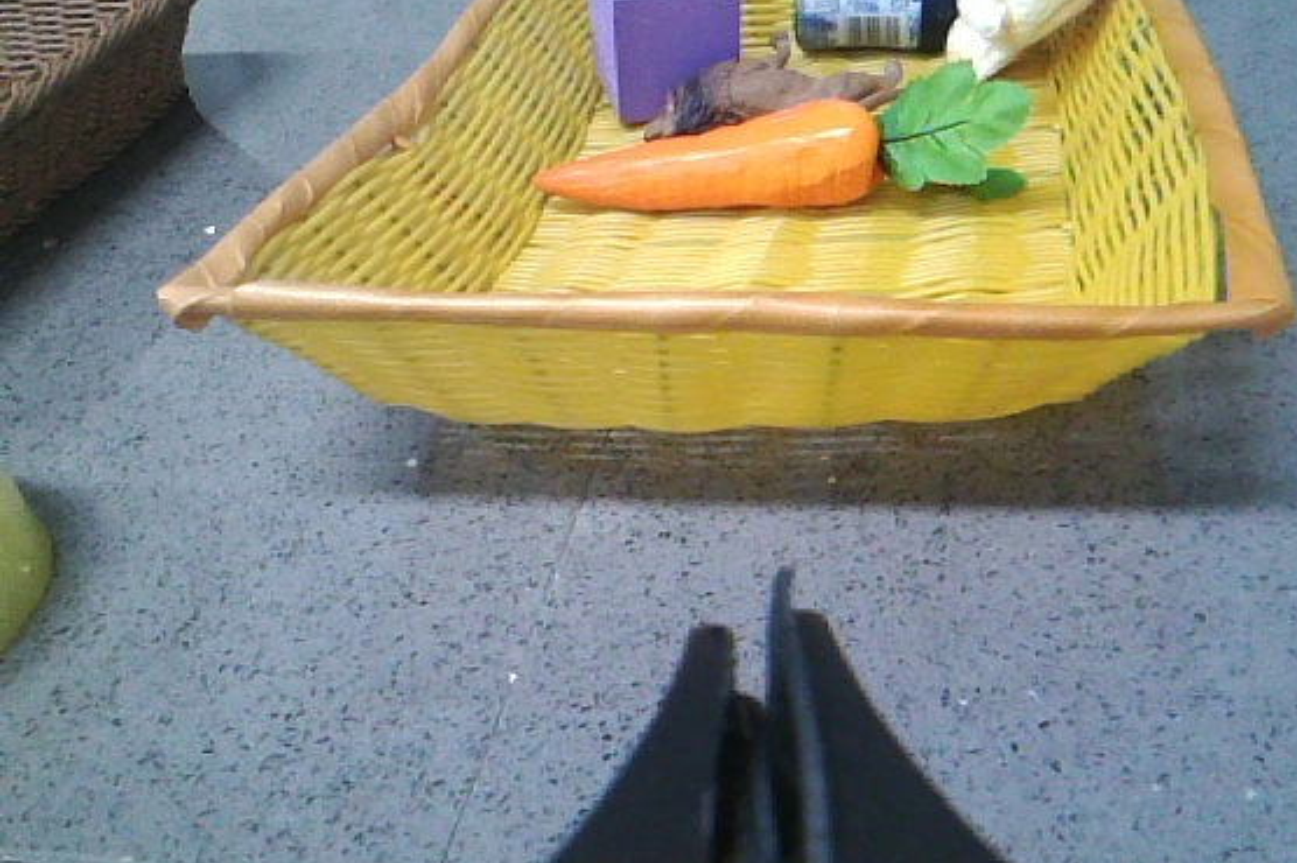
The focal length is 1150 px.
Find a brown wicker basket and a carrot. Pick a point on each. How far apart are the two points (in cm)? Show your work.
Brown wicker basket: pixel (71, 1), depth ≈ 63.2 cm
Carrot: pixel (805, 155), depth ≈ 43.9 cm
Gap in the image plane ≈ 40.9 cm
Depth gap = 63.2 − 43.9 = 19.3 cm
Straight-line distance = √(gap in the image plane² + depth gap²) = √(40.9² + 19.3²) = 45.2 cm
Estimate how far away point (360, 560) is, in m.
0.340
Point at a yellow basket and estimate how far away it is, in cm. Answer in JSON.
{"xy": [407, 264], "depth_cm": 39.7}
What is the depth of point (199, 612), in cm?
32.9
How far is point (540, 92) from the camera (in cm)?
51.9
